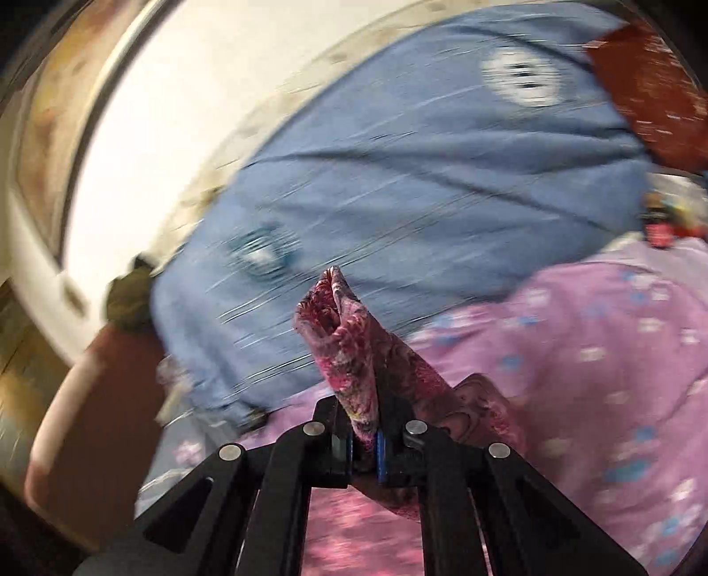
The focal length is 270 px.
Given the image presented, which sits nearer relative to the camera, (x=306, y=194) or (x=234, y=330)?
(x=306, y=194)

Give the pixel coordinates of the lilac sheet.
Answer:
[597,354]

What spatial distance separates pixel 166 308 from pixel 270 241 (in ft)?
1.356

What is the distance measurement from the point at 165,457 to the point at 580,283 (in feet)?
3.150

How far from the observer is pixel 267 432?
20.59 inches

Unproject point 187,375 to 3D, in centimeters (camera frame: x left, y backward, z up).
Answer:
(49.5, -65.3, -21.1)

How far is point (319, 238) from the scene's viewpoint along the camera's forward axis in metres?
0.401

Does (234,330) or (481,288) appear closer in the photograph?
(481,288)

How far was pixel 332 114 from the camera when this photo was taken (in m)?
0.331

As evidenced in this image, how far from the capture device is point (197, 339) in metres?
0.580

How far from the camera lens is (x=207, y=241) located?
0.479 m

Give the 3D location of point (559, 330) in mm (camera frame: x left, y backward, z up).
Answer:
(-228, -246, -32)

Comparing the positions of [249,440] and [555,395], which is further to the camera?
[249,440]

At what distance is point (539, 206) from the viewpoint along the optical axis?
28.4cm

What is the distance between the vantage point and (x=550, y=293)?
10.91 inches

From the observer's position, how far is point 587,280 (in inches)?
9.69

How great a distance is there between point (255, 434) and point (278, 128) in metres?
0.643

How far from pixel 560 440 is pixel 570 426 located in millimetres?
18
